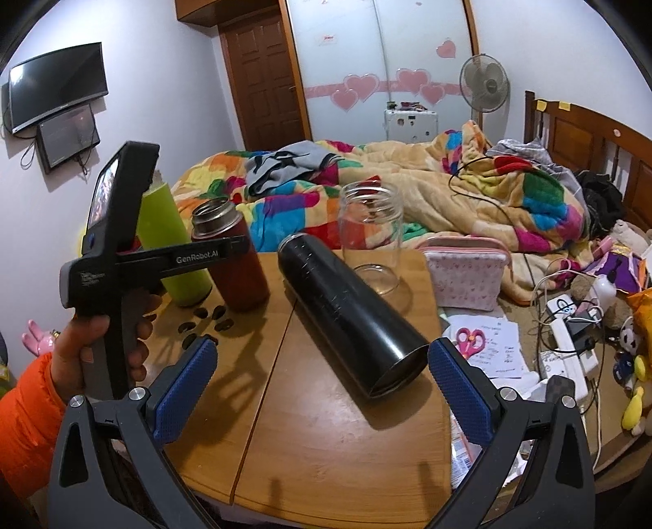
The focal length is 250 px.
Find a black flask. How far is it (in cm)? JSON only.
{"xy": [351, 313], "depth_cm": 19.2}
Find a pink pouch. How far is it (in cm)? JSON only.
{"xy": [469, 273], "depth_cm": 41.1}
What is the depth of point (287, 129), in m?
2.47
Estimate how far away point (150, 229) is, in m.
0.25
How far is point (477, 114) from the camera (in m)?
1.28
